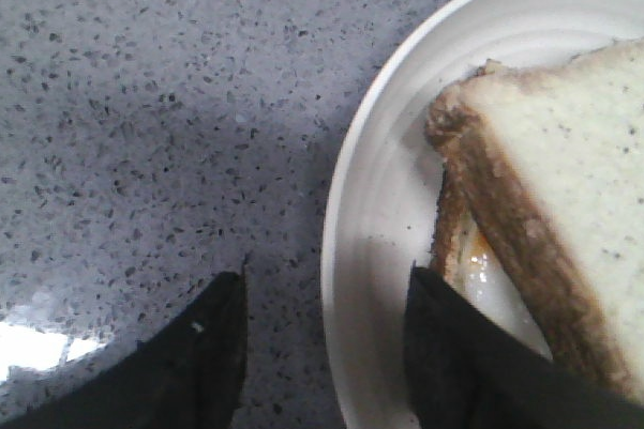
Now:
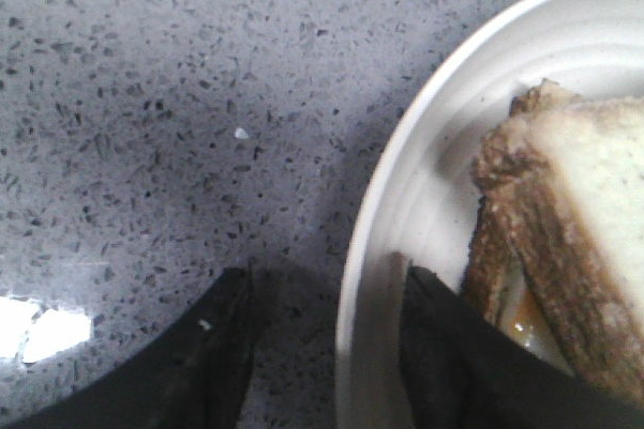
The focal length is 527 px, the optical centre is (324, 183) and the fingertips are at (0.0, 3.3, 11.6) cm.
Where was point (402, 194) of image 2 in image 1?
[375, 159]
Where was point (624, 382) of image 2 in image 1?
[549, 284]
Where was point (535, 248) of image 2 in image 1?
[476, 187]
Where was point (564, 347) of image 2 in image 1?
[504, 264]
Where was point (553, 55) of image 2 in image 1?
[499, 41]
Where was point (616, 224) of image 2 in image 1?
[537, 161]
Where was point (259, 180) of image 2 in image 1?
[256, 155]
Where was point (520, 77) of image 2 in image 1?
[471, 61]
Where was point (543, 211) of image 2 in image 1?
[479, 155]
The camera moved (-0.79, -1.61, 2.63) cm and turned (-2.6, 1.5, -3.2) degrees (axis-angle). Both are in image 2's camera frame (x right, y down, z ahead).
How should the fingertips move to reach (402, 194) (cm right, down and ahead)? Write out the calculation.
Match in image 1: (375, 159)
Lens distortion: small
With the camera's turn undone = (375, 159) rotated by (2.6, -1.5, 3.2) degrees = (363, 138)
Disparity in y = 138 - 194 = -56 px
Pixels from centre = 138 - 183 = -45 px
Depth = (focal length · move down - pixels from centre · move ahead) / disparity = (527 · (-1.61) - (-45) · 2.63) / (-56) = (-848.47 - (-118.35)) / (-56) = -730.12 / (-56) = 13.0 cm
Right of the camera = (x - centre x) · depth / focal length = (402 - 324) · 13.0 / 527 = 1.9 cm
Down from the camera = (y - centre y) · depth / focal length = (194 - 183) · 13.0 / 527 = 0.3 cm
Offset = (right, down, depth) - fingertips = (1.9, 0.3, 13.0) - (0.0, 3.3, 11.6) = (1.9, -3.0, 1.4) cm
Would closing now pinch that exact spot? no
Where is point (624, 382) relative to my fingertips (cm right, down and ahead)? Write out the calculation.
Match in image 1: (549, 284)
Lens distortion: small
With the camera's turn undone = (549, 284) rotated by (2.6, -1.5, 3.2) degrees = (526, 270)
Disparity in y = 270 - 382 = -112 px
Pixels from centre = 270 - 183 = 87 px
Depth = (focal length · move down - pixels from centre · move ahead) / disparity = (527 · (-1.61) - 87 · 2.63) / (-112) = (-848.47 - 228.81) / (-112) = -1077.28 / (-112) = 9.6 cm
Right of the camera = (x - centre x) · depth / focal length = (624 - 324) · 9.6 / 527 = 5.5 cm
Down from the camera = (y - centre y) · depth / focal length = (382 - 183) · 9.6 / 527 = 3.6 cm
Offset = (right, down, depth) - fingertips = (5.5, 3.6, 9.6) - (0.0, 3.3, 11.6) = (5.5, 0.3, -2.0) cm
Would closing now pinch that exact spot? no
